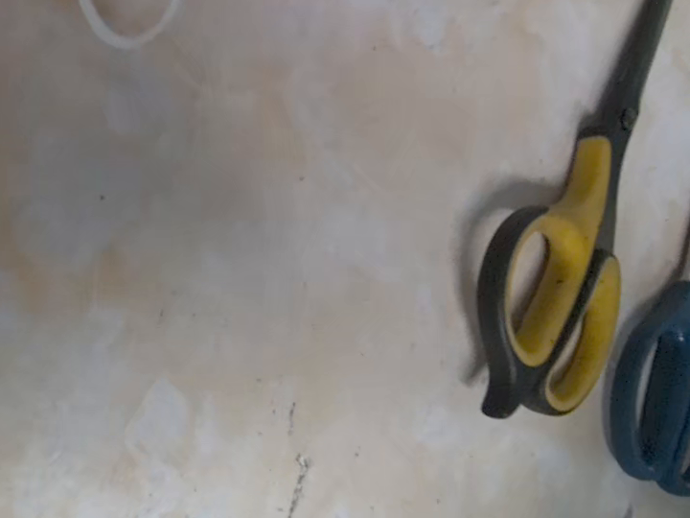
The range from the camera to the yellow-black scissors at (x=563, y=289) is 215 mm.
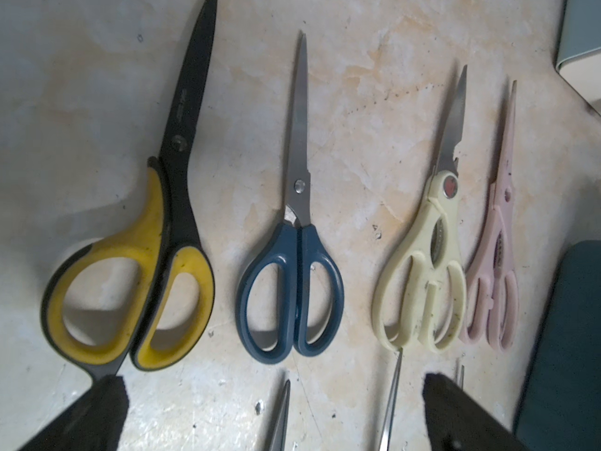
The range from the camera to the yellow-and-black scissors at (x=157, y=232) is 133 mm.
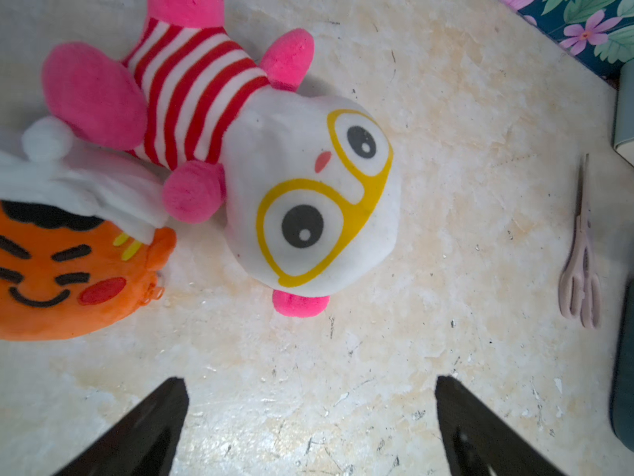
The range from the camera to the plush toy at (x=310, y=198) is 134 mm.
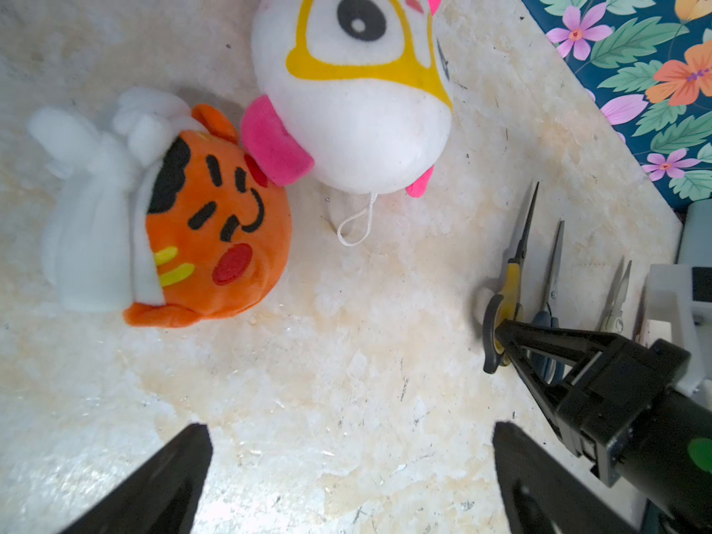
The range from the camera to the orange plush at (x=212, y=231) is 124 mm.
